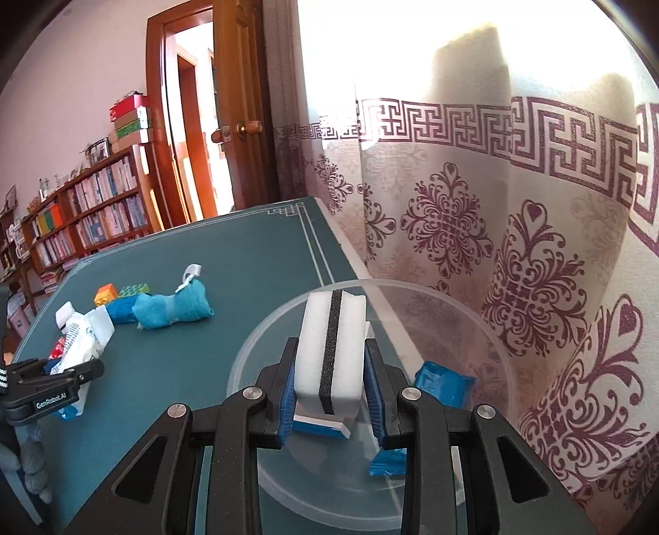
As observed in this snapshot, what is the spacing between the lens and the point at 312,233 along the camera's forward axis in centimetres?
44.3

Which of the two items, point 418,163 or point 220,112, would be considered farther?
point 220,112

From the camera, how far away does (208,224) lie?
54.7 centimetres

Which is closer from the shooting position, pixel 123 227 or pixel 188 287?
pixel 188 287

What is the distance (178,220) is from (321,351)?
5.683ft

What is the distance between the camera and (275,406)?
0.244 feet

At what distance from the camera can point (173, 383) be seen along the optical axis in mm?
207

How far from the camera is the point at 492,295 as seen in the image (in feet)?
0.613

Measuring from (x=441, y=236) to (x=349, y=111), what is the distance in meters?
0.275

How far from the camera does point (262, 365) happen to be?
20.5cm

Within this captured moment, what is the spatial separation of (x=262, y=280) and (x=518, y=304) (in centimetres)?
30.5

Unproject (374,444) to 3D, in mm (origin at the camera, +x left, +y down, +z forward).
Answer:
(-33, 124, 158)

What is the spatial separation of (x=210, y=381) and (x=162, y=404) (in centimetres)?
6.1

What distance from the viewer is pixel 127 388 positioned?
195 millimetres

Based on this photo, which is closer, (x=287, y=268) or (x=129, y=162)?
(x=287, y=268)

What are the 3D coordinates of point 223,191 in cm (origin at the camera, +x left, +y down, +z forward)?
(133.5, -109.1, 286.0)

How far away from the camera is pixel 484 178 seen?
0.199 metres
